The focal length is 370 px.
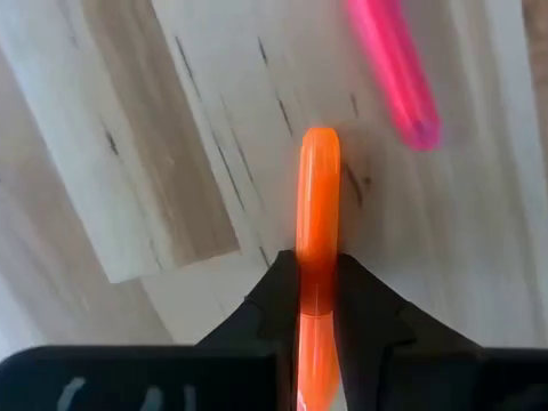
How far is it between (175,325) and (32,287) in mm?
47

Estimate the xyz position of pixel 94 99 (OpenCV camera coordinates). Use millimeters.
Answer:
(-49, -29, 103)

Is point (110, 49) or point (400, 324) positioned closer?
point (400, 324)

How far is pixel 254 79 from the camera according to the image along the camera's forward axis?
0.098m

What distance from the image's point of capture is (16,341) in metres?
0.125

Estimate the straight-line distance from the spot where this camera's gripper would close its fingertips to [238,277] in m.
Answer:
0.025

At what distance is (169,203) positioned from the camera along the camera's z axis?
0.108m

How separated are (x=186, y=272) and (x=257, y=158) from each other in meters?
0.041

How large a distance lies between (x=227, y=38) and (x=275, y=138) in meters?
0.028

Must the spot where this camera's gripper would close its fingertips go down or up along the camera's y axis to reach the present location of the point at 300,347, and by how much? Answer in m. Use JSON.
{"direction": "down", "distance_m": 0.021}

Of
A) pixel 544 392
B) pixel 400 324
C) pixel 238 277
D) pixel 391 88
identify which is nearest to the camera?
pixel 544 392

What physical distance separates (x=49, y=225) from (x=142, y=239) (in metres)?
0.029

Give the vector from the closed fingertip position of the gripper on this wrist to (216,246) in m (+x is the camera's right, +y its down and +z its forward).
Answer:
(-0.031, -0.008, 0.001)

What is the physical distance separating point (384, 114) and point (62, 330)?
4.76 inches

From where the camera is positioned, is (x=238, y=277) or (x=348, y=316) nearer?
(x=348, y=316)

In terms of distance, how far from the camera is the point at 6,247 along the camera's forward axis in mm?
117

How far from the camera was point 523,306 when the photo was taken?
0.106 m

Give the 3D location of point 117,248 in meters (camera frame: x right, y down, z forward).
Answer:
(-0.048, 0.013, 0.113)

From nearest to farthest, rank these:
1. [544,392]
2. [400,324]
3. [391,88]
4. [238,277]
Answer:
[544,392] → [400,324] → [391,88] → [238,277]

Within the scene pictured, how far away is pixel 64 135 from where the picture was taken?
0.349 ft

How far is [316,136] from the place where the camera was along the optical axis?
96 millimetres

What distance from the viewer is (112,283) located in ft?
0.382

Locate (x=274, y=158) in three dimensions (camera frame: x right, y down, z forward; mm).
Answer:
(0, -13, 102)

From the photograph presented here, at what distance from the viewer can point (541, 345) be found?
0.356 feet

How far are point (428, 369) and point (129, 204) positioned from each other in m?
0.091

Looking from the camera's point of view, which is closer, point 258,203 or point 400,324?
point 400,324

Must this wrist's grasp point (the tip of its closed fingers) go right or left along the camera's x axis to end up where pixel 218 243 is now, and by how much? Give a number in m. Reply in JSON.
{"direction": "left", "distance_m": 0.030}
